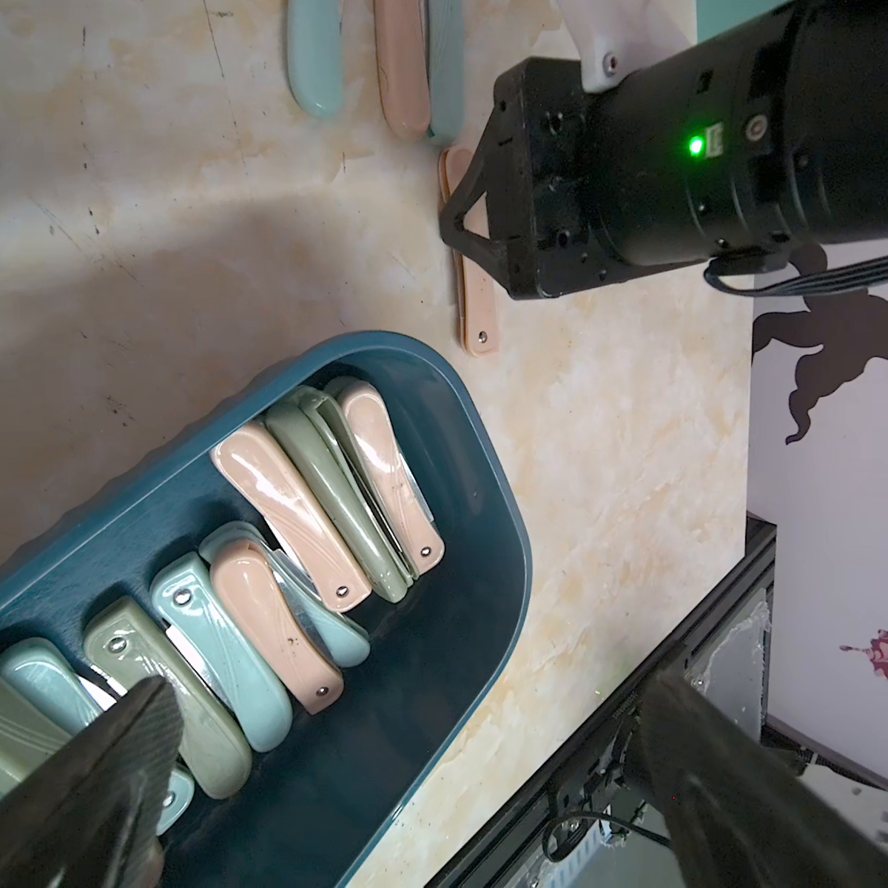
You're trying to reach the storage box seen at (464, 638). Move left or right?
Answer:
right
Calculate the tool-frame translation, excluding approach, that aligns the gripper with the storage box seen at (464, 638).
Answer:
right: 3.0 cm and down: 10.5 cm
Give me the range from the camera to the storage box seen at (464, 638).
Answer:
approximately 24.1 cm
